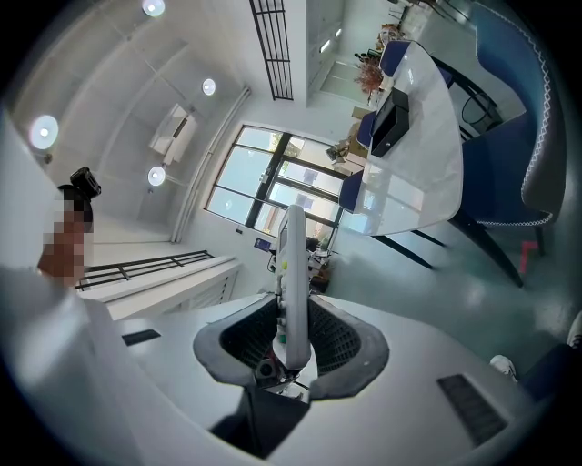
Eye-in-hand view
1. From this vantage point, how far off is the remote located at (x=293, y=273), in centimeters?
10.1 centimeters.
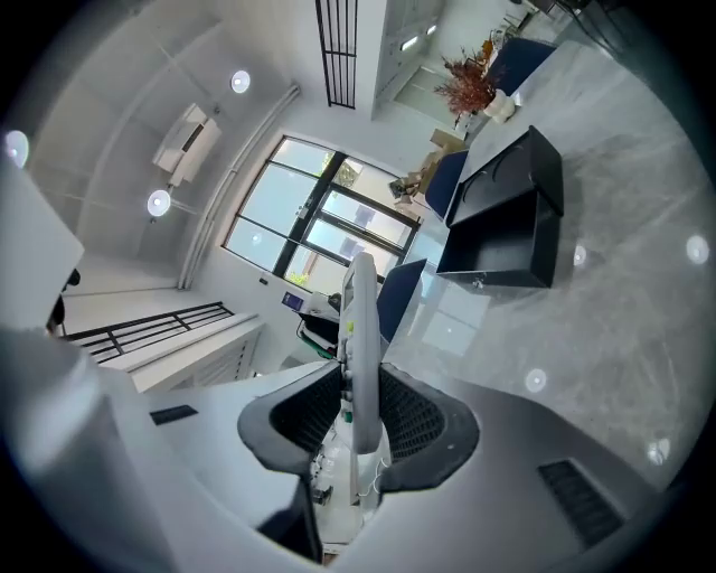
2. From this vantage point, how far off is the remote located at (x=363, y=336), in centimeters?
10.1 centimeters.
